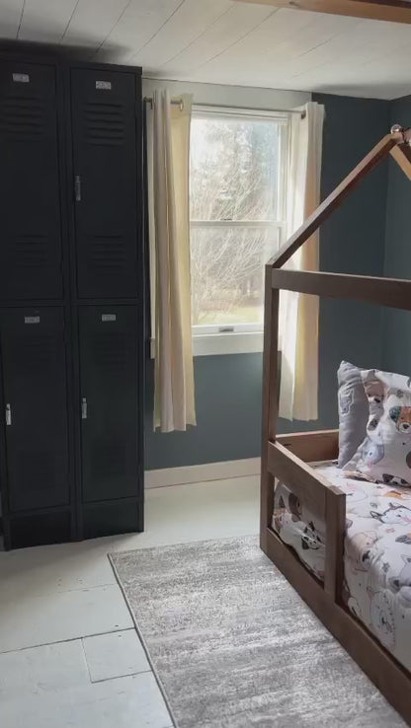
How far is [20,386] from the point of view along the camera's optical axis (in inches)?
111

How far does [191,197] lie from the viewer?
3.50 m

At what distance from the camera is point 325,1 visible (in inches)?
81.5

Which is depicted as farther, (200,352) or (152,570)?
(200,352)

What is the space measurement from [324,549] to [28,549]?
1.36 metres

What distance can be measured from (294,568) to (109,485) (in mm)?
934

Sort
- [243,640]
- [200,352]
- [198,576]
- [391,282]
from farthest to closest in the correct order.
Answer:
[200,352]
[198,576]
[243,640]
[391,282]

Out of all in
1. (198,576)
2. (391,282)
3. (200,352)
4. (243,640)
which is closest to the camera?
(391,282)

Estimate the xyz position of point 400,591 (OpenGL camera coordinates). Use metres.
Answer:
(0.56, -0.66, -1.91)

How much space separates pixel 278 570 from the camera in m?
2.76

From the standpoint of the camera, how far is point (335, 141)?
3.67m

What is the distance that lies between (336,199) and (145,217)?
107 centimetres

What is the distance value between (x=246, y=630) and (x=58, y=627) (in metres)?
0.67

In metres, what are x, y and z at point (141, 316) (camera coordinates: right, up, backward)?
(-0.28, 0.21, -2.95)

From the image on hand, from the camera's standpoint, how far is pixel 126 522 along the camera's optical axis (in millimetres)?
3125

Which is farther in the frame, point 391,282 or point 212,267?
point 212,267

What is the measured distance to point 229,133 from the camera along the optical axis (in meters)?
3.51

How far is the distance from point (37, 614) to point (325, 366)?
84.6 inches

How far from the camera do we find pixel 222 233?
3578 millimetres

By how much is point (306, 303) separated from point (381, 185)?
87cm

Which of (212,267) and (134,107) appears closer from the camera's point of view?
(134,107)

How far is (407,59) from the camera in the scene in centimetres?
285

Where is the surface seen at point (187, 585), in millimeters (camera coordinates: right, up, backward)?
(-73, -891, -2652)
